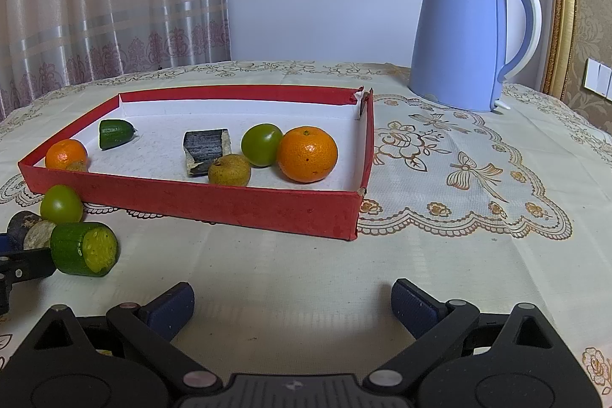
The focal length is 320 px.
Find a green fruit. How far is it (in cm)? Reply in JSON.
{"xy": [261, 139], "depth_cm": 23.6}
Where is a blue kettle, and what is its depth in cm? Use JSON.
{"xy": [459, 68], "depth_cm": 37.0}
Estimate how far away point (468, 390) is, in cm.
4.7
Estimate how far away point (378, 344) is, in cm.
13.2
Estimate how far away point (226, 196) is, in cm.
18.0
